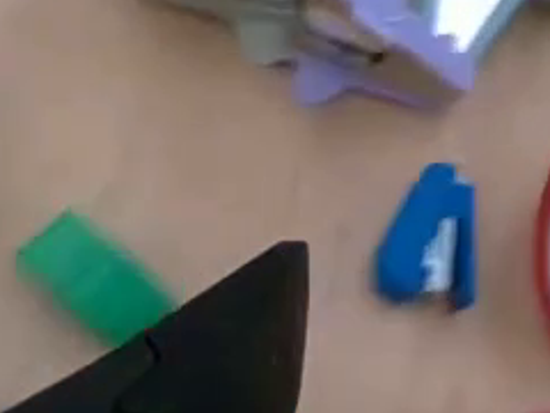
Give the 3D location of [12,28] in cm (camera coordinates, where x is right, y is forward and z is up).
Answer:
(-7.3, 22.4, 5.1)

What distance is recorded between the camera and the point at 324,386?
19.8 cm

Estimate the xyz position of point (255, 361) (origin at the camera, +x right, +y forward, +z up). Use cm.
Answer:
(-0.2, 8.2, -1.6)

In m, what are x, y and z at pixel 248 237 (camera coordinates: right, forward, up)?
(-0.006, 0.210, -0.008)

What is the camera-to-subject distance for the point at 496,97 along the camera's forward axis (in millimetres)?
232

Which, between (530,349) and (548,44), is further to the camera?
(548,44)

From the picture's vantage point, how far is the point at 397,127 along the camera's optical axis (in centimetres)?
22.5

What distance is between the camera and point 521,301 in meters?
0.210

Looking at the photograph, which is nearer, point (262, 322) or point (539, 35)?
point (262, 322)

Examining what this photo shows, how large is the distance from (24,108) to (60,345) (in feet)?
0.216

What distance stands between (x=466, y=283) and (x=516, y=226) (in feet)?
0.111

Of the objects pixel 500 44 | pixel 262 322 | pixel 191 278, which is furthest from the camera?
pixel 500 44

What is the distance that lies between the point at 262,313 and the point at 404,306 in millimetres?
129

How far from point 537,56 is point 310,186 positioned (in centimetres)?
9.3

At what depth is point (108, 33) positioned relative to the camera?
0.742ft

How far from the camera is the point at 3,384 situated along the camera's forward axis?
19.2 centimetres

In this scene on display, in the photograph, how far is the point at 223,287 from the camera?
0.092 m

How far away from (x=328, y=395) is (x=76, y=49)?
0.121m

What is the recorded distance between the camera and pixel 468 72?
0.696 ft

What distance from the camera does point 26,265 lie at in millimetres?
188

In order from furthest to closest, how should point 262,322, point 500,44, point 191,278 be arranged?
point 500,44 → point 191,278 → point 262,322

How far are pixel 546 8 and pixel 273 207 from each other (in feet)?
0.401

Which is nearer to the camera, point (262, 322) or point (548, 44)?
point (262, 322)
